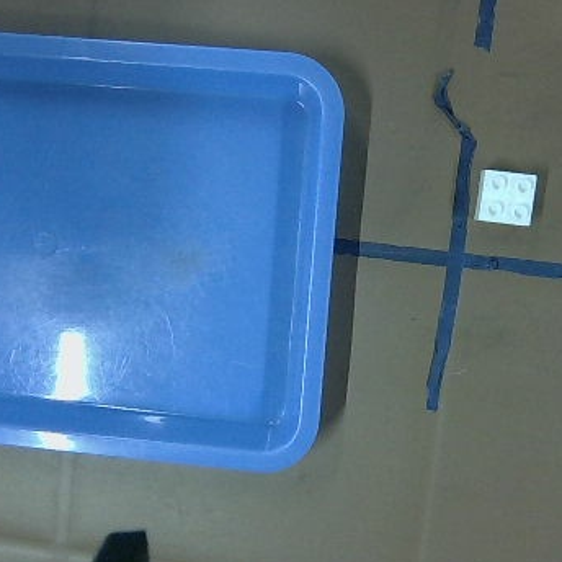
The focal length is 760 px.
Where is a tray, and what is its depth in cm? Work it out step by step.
Location: (89, 237)
Opposite edges: (60, 449), (89, 40)
Size in the image = √((89 - 60)² + (449 - 40)²) = 410 px
True size ≈ 26.5 cm
Depth = focal length · true size / size in the image = 760 · 26.5 / 410 = 49.1 cm
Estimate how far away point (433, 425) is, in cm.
50.6
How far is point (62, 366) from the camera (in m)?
0.522
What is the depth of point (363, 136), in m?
0.490
